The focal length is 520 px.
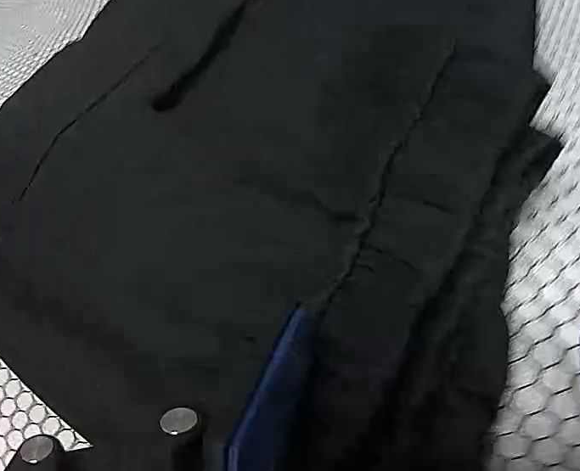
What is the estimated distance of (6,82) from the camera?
430 millimetres

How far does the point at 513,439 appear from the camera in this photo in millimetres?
154

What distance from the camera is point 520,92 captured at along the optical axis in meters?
0.175

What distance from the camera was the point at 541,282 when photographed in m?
0.182

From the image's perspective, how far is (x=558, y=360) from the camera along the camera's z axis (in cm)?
16.4

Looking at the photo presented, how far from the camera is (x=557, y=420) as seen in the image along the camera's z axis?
15.2 centimetres

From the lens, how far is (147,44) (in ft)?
1.023
